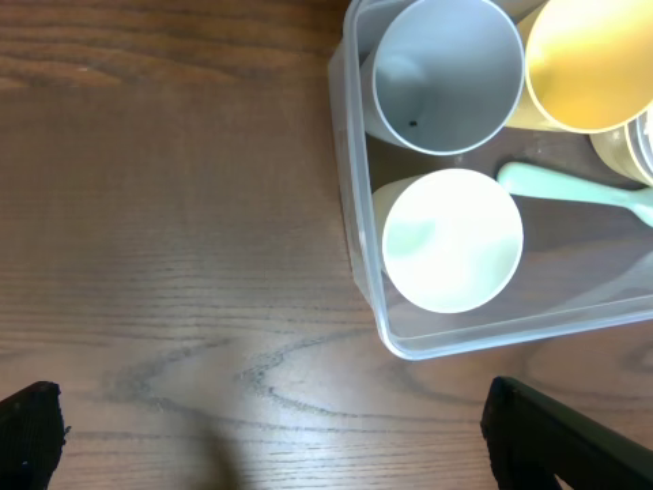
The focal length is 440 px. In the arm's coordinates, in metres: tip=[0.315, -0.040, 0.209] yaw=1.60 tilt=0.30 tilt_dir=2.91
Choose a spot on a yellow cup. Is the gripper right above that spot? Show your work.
Yellow cup: at (601, 42)
Going straight down, the gripper lands at: (238, 241)
Offset right in the picture ≈ 0.193 m
Offset up in the picture ≈ 0.120 m
Picture right, in the arm's axes = (cos(yaw), sin(yaw)) = (cos(1.60), sin(1.60)) = (-0.029, 1.000)
Picture up, in the arm's axes = (-sin(yaw), cos(yaw)) = (-1.000, -0.029)
Move = offset right × picture right + offset up × picture up = 0.193 × (-0.029, 1.000) + 0.120 × (-1.000, -0.029) = (-0.126, 0.190) m
New position = tip + move = (0.315, -0.040) + (-0.126, 0.190) = (0.189, 0.150) m
Distance to move = √((-0.126)² + 0.190²) = 0.228 m
Lined up (within 0.02 m)? 0.228 ≥ 0.02, so no
